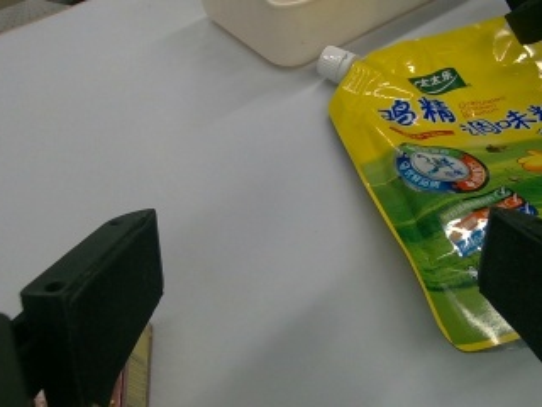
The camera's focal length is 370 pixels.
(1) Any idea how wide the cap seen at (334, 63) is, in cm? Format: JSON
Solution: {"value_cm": 2.0}
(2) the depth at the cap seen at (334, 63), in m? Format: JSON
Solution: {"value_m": 0.229}
